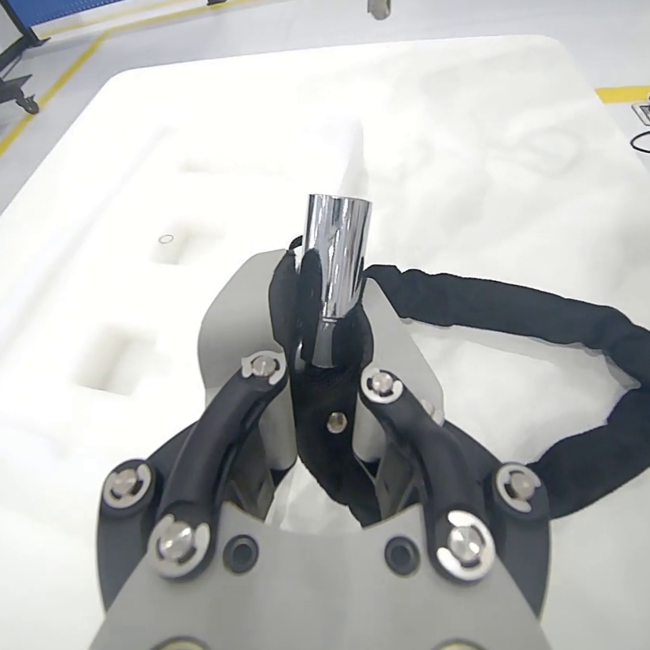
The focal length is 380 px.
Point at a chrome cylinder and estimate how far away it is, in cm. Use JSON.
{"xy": [335, 232], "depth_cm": 10.9}
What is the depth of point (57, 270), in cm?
26.8
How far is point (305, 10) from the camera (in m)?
2.170
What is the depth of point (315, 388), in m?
0.111
